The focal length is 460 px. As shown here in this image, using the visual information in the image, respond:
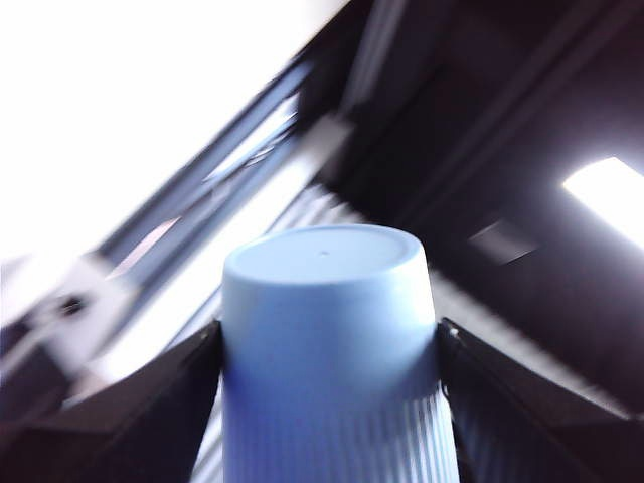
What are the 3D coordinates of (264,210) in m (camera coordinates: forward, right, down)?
(2.914, -0.416, -0.202)

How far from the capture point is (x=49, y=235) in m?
1.161

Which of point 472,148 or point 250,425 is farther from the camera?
point 472,148

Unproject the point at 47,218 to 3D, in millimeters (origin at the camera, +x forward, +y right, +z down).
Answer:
(1109, -680, -57)

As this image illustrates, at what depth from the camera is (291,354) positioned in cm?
10.4

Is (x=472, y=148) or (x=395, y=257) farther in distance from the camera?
(x=472, y=148)

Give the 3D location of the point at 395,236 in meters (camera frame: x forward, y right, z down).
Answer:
(0.130, 0.019, -0.002)

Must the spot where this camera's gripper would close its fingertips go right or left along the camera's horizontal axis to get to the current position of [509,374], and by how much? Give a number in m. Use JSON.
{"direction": "right", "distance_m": 0.038}

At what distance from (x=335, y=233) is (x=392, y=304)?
0.119 feet

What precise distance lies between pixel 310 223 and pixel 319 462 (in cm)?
297.7

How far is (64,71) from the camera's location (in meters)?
0.891

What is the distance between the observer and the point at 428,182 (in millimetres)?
3401

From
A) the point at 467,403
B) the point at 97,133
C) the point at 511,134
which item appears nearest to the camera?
the point at 467,403

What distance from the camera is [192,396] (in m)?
0.107

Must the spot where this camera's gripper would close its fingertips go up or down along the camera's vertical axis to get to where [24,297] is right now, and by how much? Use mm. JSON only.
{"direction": "down", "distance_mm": 123}

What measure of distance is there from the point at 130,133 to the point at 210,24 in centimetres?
34.3

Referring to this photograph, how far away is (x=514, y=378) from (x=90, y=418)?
8.1 centimetres

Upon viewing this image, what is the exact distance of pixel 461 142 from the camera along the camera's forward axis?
9.297ft

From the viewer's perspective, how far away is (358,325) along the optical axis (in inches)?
4.08

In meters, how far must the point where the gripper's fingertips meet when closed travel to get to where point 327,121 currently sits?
3.069

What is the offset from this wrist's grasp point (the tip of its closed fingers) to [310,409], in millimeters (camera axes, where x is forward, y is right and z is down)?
(-29, -4, 11)

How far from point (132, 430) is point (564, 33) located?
2339mm

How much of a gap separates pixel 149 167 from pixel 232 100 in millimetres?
352

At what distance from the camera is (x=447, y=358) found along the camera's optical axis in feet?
0.391

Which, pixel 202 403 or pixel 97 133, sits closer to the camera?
pixel 202 403

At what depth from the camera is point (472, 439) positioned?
107 mm

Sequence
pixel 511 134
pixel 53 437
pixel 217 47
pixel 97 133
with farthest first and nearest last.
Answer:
1. pixel 511 134
2. pixel 217 47
3. pixel 97 133
4. pixel 53 437
